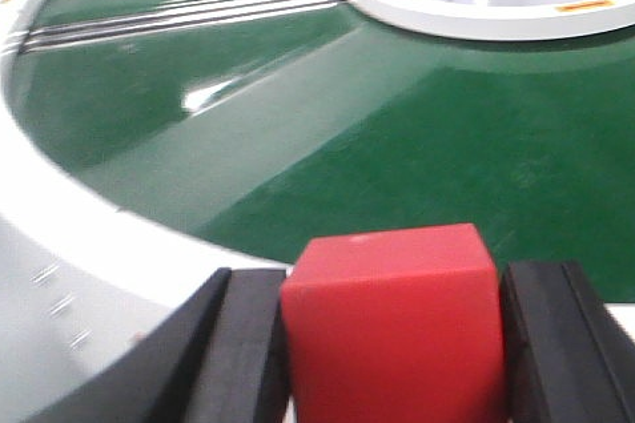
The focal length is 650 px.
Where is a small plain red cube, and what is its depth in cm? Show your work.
Location: (393, 318)
Edge pixels: (291, 366), (502, 347)
Size in pixels = √((502 − 291)² + (366 − 347)²) = 212 px
Actual size ≈ 3.5 cm
Distance = focal length × actual size ÷ size in pixels = 650 × 3.5 ÷ 212 = 10.7 cm
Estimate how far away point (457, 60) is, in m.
0.856
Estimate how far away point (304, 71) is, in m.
0.858
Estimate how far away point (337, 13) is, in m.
1.019
